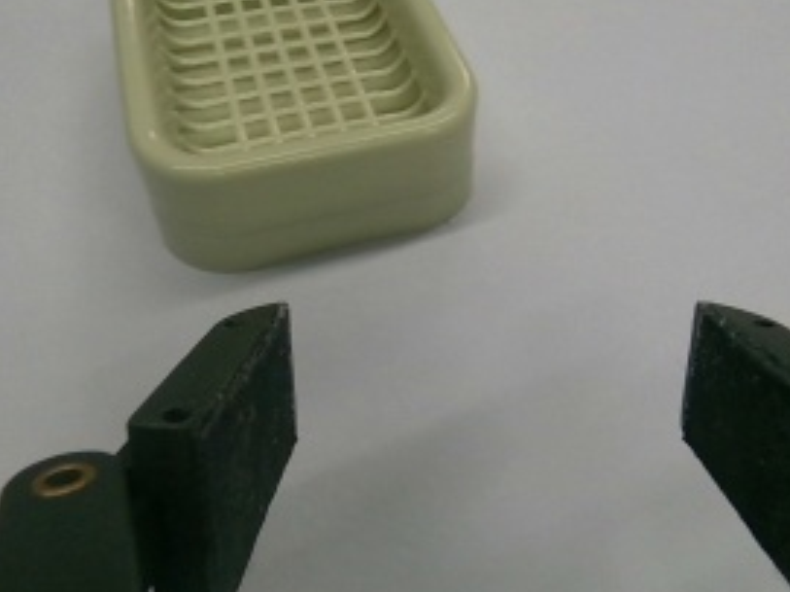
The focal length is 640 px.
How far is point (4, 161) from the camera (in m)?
0.18
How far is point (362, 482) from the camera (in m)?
0.13
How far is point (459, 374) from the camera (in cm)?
14.8
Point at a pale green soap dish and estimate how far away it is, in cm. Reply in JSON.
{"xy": [301, 83], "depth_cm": 17.8}
